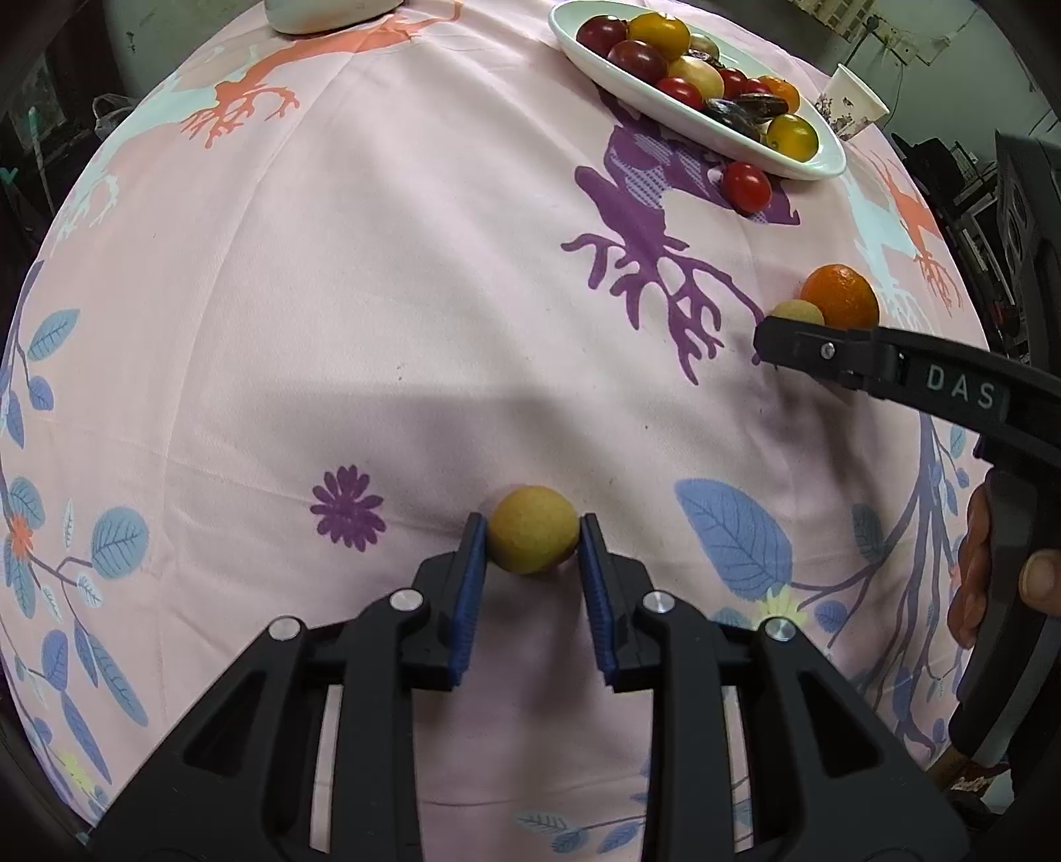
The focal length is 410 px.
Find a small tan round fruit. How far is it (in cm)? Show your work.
Location: (532, 538)
Endpoints: (485, 530), (579, 530)
Size in the image = 579 − 485 = 94 px
Physical size ≈ 2.7 cm
Depth = focal length × physical size / size in the image = 410 × 2.7 / 94 = 11.8 cm
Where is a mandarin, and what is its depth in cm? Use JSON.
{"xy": [841, 295], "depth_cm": 14.7}
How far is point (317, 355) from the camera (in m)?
0.129
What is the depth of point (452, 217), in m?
0.152
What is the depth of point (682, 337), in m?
0.158
